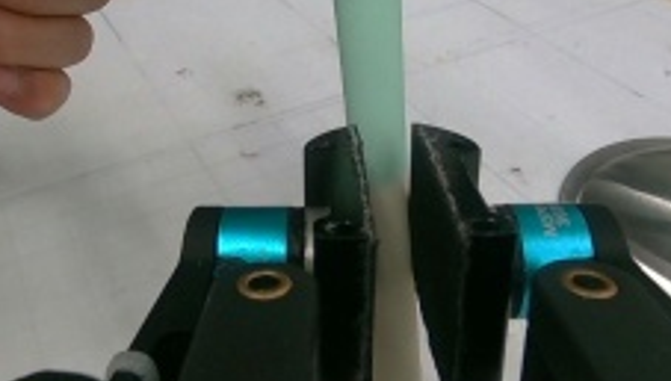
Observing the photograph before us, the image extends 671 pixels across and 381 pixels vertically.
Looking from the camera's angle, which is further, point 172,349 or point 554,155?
point 554,155

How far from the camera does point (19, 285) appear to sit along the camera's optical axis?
0.870 feet

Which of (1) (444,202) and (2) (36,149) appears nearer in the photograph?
(1) (444,202)

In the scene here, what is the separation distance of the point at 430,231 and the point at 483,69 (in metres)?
0.34

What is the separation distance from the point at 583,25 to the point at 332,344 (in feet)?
1.43

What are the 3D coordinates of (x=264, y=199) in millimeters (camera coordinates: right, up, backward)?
(-34, -4, -307)

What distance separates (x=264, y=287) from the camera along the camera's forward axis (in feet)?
0.23

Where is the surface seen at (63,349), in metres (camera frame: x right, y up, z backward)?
(-0.102, -0.060, -0.242)

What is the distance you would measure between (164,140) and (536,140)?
201 millimetres

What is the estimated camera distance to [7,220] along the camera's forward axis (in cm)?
29.4

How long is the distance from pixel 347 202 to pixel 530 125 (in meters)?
0.30

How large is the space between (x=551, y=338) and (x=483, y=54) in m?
0.38

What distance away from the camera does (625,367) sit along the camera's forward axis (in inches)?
2.23

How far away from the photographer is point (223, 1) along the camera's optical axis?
0.48 m

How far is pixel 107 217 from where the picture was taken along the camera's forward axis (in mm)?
296

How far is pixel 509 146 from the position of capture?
34.3cm

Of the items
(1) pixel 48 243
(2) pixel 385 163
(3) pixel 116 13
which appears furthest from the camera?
(3) pixel 116 13

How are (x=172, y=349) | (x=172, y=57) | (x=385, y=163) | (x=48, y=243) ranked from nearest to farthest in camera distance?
(x=172, y=349) < (x=385, y=163) < (x=48, y=243) < (x=172, y=57)

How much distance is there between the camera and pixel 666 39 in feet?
1.45

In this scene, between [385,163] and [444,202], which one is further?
[385,163]

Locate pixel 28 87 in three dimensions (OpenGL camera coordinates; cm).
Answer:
(-8.3, 2.8, -16.9)

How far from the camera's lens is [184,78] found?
39.2 centimetres

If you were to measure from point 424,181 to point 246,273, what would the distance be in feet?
0.12
